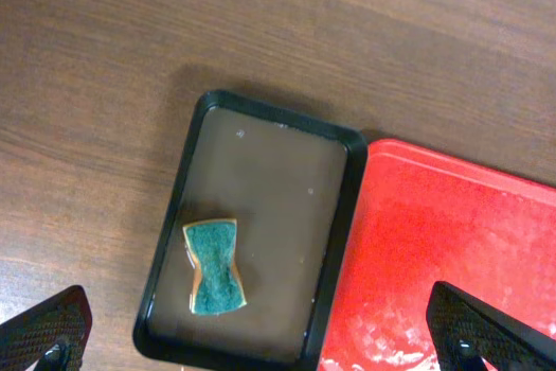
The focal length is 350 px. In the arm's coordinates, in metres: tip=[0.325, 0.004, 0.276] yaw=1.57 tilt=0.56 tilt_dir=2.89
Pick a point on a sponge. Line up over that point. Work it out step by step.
Sponge: at (216, 298)
Where the gripper would land: (221, 235)
Error right in the image ≈ -0.004 m
Error up in the image ≈ -0.062 m
Image right, in the arm's axes = (cos(yaw), sin(yaw)) = (cos(1.57), sin(1.57)) = (0.001, 1.000)
Image up, in the arm's axes = (-sin(yaw), cos(yaw)) = (-1.000, 0.001)
Move = error right × image right + error up × image up = -0.004 × (0.001, 1.000) + (-0.062) × (-1.000, 0.001) = (0.062, -0.004) m
Goal = tip + move = (0.325, 0.004) + (0.062, -0.004) = (0.387, 0.000) m
Length of the move = √(0.062² + (-0.004)²) = 0.062 m
Already lined up (within 0.02 m)? 0.062 ≥ 0.02, so no
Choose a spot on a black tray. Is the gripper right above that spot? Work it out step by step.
Black tray: at (160, 349)
Where the gripper would land: (221, 235)
Error right in the image ≈ -0.059 m
Error up in the image ≈ -0.112 m
Image right, in the arm's axes = (cos(yaw), sin(yaw)) = (cos(1.57), sin(1.57)) = (0.001, 1.000)
Image up, in the arm's axes = (-sin(yaw), cos(yaw)) = (-1.000, 0.001)
Move = error right × image right + error up × image up = -0.059 × (0.001, 1.000) + (-0.112) × (-1.000, 0.001) = (0.112, -0.059) m
Goal = tip + move = (0.325, 0.004) + (0.112, -0.059) = (0.437, -0.055) m
Length of the move = √(0.112² + (-0.059)²) = 0.127 m
Lined up (within 0.02 m)? 0.127 ≥ 0.02, so no
